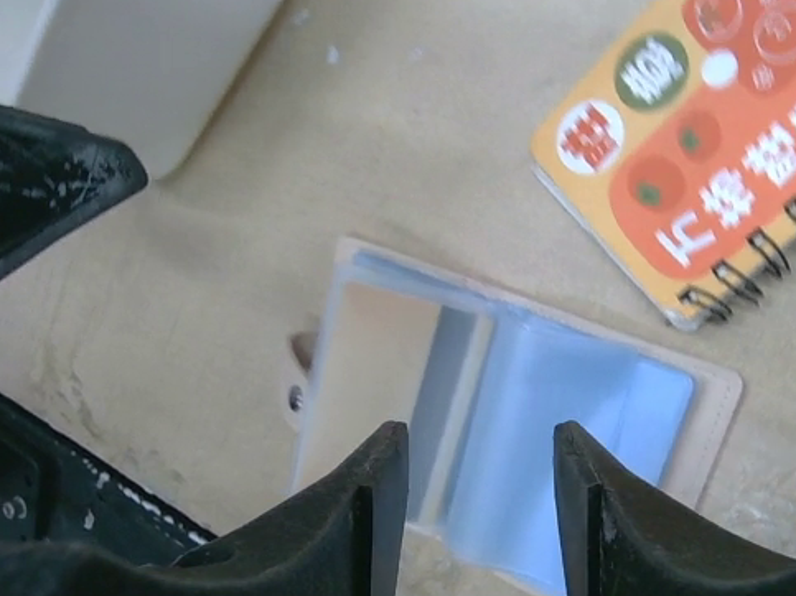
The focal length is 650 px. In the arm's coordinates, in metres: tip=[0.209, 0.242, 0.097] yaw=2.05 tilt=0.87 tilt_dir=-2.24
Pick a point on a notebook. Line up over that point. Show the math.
Notebook: at (768, 86)
Spot straight below the gripper: (585, 387)
Gap right in the image ≈ 0.055 m
Gap up in the image ≈ 0.089 m
Image right, in the arm's axes = (cos(yaw), sin(yaw)) = (cos(2.05), sin(2.05)) = (-0.461, 0.887)
Image up, in the arm's axes = (-sin(yaw), cos(yaw)) = (-0.887, -0.461)
Move = gap right × image right + gap up × image up = 0.055 × (-0.461, 0.887) + 0.089 × (-0.887, -0.461) = (-0.104, 0.008) m
Target = tip + move = (0.209, 0.242) + (-0.104, 0.008) = (0.105, 0.250) m
Distance to move = √((-0.104)² + 0.008²) = 0.104 m
Lined up to begin with (within 0.02 m)? 0.104 ≥ 0.02, so no
